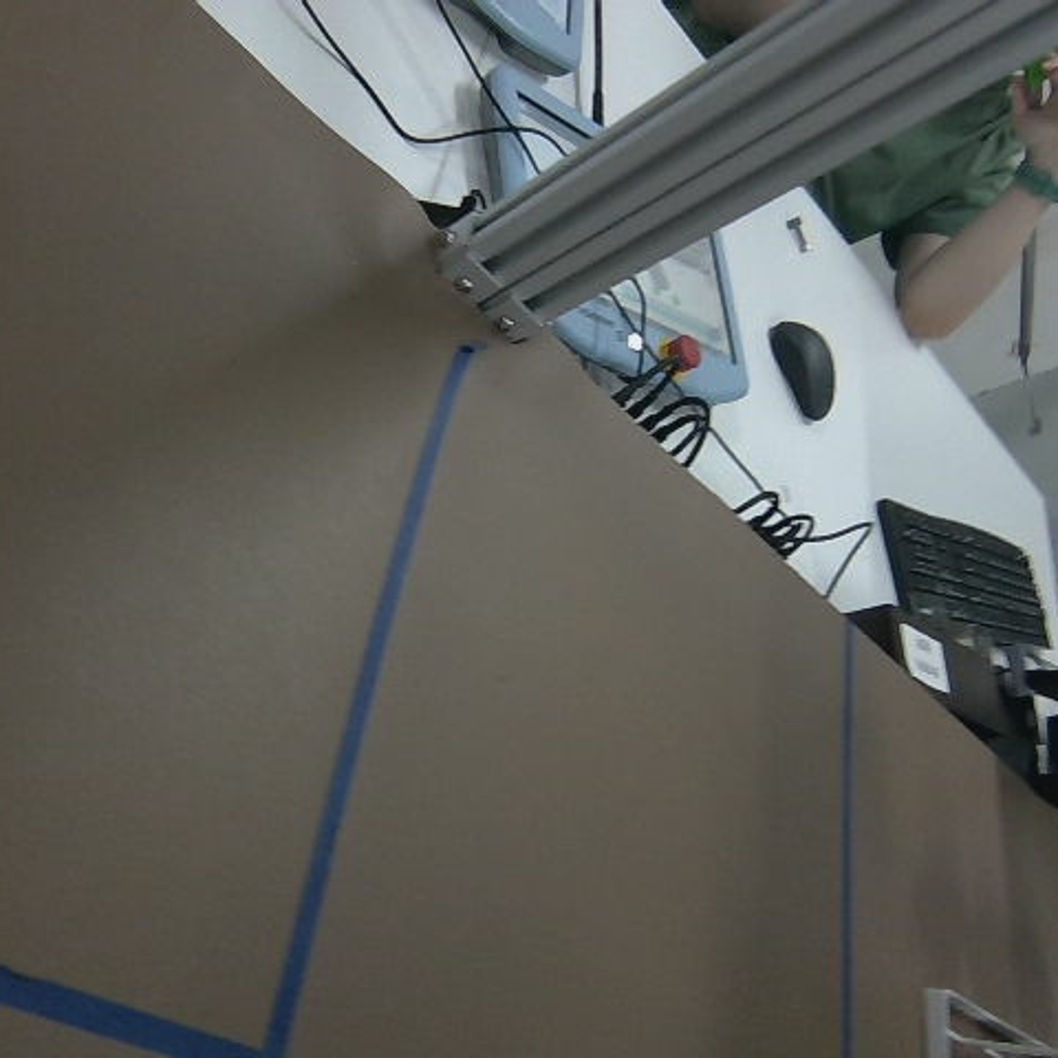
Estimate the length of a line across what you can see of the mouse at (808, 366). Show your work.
Real span ≈ 10.3 cm
Edges: (786, 320), (829, 409)
Span in the image = √((829 - 786)² + (409 - 320)²) = 99 px
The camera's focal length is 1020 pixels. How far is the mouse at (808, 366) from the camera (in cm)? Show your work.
Depth = focal length × real span / span in the image = 1020 × 10.3 / 99 = 106.1 cm
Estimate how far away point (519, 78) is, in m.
0.794
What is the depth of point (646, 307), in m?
0.840
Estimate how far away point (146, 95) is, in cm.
43.7
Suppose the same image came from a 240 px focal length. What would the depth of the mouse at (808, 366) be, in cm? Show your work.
Depth = focal length × real span / span in the image = 240 × 10.3 / 99 = 25.0 cm
